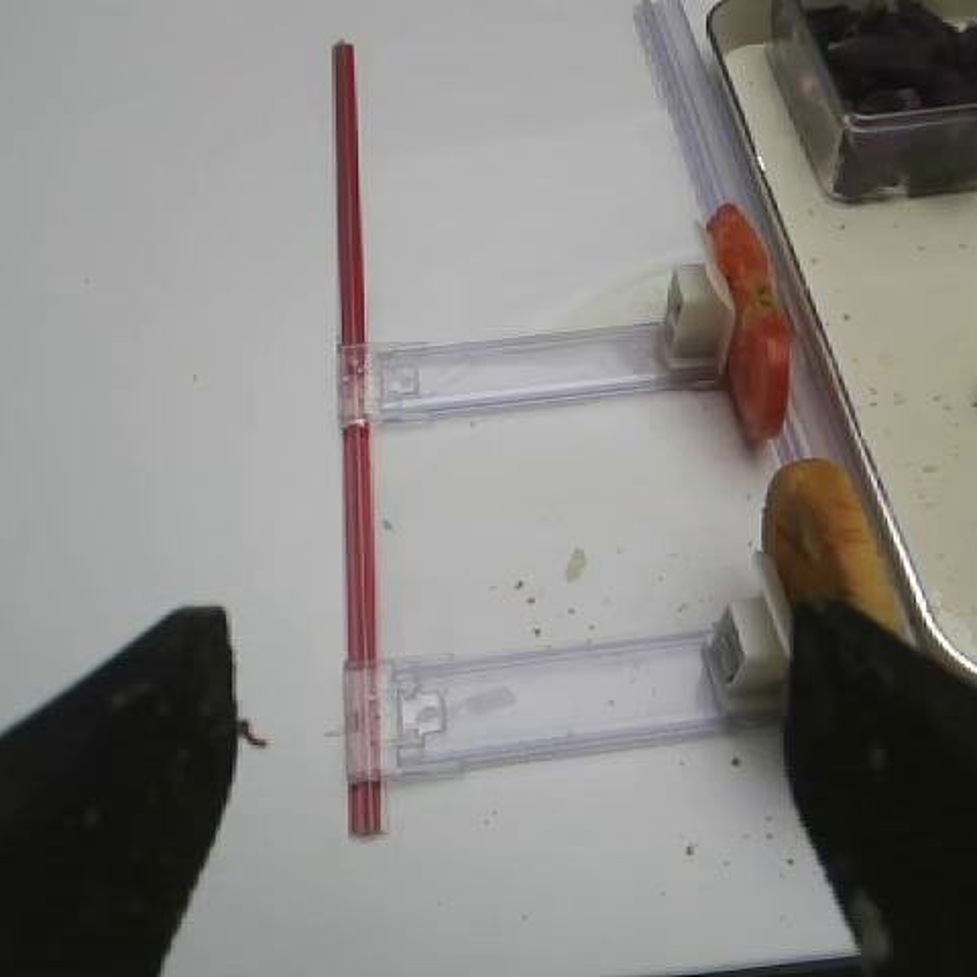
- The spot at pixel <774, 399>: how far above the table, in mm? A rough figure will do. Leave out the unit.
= 43
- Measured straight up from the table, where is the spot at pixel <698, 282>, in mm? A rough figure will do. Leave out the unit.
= 45
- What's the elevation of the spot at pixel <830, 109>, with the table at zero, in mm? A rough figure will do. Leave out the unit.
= 31
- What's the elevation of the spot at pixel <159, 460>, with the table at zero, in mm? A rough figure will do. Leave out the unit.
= 0
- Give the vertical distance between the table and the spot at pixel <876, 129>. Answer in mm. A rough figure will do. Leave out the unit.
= 38
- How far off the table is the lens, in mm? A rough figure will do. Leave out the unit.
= 327
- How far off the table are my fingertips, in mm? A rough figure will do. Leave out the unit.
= 210
